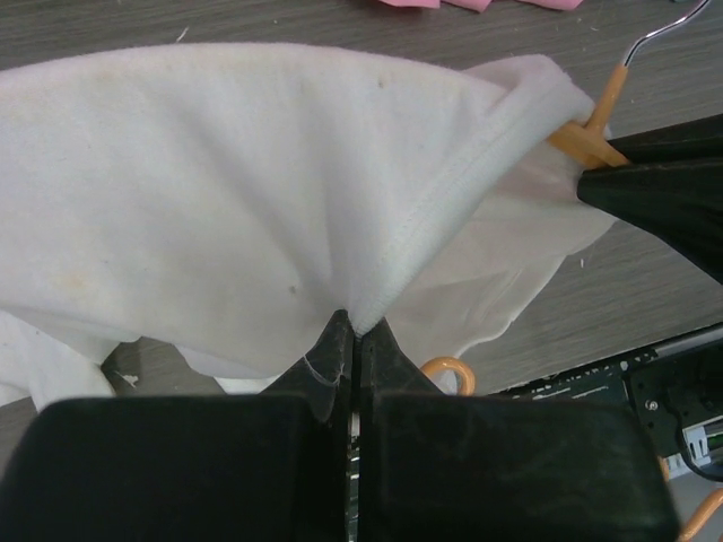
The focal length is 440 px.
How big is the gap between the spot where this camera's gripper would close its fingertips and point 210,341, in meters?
0.051

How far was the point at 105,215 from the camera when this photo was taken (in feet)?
0.445

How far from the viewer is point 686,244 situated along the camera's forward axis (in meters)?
0.134

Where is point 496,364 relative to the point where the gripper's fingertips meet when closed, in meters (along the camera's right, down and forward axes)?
(0.129, 0.069, 0.266)

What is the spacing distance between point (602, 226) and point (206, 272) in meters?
0.146

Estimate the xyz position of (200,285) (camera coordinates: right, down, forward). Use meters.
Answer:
(-0.054, 0.004, 0.148)

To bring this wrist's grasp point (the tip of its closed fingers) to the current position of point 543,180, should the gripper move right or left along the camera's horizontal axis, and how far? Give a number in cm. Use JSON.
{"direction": "right", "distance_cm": 6.5}

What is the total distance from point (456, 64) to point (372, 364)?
1.286 feet

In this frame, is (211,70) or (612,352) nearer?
(211,70)

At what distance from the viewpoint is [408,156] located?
0.394 ft

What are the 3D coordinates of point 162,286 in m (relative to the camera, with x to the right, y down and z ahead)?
(-0.066, 0.004, 0.146)

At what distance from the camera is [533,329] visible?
0.421 meters

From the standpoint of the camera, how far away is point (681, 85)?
0.450m

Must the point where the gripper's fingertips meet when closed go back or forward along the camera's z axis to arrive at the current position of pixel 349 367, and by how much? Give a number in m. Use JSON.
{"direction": "back", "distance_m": 0.052}

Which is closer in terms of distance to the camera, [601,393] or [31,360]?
[31,360]

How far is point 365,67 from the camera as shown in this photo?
4.67 inches

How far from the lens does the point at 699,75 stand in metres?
0.453

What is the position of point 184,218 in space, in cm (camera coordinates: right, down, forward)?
(-5.5, -1.7, 13.8)

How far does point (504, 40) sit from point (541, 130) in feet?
1.187

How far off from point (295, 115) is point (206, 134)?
0.027 m

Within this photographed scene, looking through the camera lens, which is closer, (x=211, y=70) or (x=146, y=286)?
(x=211, y=70)

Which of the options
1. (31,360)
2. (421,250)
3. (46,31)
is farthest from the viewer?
(46,31)

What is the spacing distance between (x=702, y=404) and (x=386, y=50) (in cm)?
46.0

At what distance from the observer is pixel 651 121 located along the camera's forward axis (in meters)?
0.444

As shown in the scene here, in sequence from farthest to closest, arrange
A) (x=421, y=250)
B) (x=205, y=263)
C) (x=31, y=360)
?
(x=31, y=360)
(x=205, y=263)
(x=421, y=250)

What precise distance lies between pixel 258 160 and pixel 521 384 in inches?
14.50

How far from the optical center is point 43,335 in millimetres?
329
